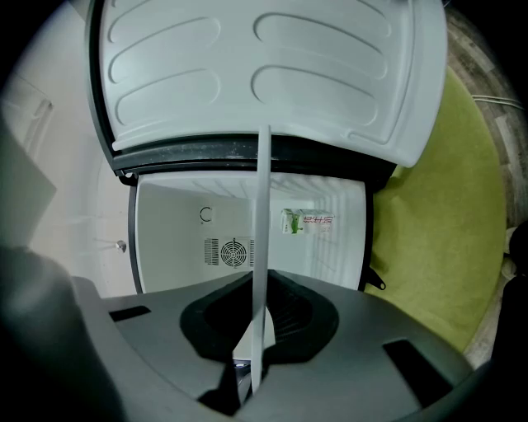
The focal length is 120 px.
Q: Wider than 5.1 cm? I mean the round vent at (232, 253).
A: Yep.
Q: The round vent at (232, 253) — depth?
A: 363 mm.
